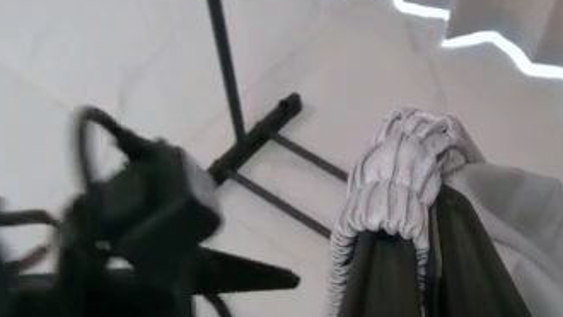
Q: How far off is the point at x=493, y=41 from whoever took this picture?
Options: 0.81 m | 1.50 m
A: 1.50 m
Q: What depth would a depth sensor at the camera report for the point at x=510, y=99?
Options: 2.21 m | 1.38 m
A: 1.38 m
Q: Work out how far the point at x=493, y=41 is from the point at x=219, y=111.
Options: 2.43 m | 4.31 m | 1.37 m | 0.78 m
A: 0.78 m
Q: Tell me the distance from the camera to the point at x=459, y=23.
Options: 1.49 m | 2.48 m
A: 1.49 m
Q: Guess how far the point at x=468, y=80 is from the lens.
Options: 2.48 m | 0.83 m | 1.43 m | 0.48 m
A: 1.43 m
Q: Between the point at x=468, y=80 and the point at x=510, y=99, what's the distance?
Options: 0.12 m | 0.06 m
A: 0.12 m
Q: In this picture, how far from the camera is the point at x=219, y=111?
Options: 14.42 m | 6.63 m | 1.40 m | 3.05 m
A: 1.40 m
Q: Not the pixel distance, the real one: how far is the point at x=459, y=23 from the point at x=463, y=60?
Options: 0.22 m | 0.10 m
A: 0.10 m
